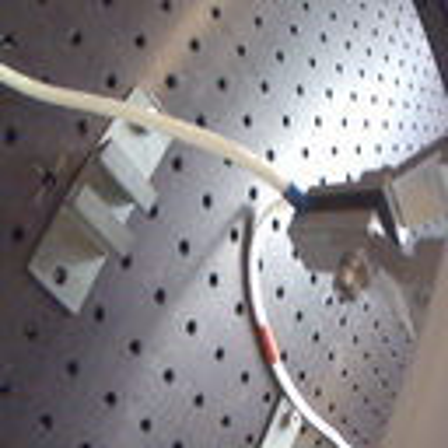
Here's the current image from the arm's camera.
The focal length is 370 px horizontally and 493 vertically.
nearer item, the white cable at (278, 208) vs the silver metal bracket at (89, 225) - the silver metal bracket
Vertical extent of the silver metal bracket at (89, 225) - 2.8 cm
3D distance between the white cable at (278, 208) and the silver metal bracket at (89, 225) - 12.1 cm
